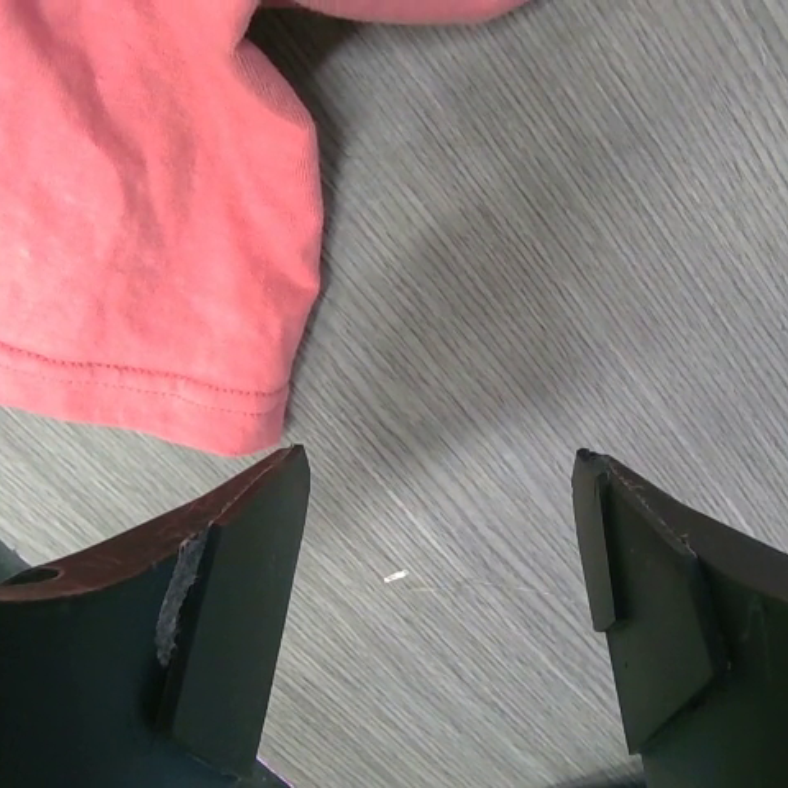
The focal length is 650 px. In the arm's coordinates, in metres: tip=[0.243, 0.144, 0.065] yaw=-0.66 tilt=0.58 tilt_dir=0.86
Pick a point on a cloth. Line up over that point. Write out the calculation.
Cloth: at (125, 217)
Going straight down, the gripper lands at: (440, 401)
Error right in the picture ≈ -0.079 m
Error up in the picture ≈ 0.056 m
Picture right, in the arm's axes = (cos(yaw), sin(yaw)) = (cos(-0.66), sin(-0.66)) = (0.790, -0.613)
Picture up, in the arm's axes = (-sin(yaw), cos(yaw)) = (0.613, 0.790)
Move = error right * picture right + error up * picture up = -0.079 * (0.790, -0.613) + 0.056 * (0.613, 0.790) = (-0.028, 0.093) m
Goal = tip + move = (0.243, 0.144) + (-0.028, 0.093) = (0.215, 0.237) m
Length of the move = sqrt((-0.028)^2 + 0.093^2) = 0.097 m
Lined up to begin with (within 0.02 m)? 0.097 >= 0.02, so no
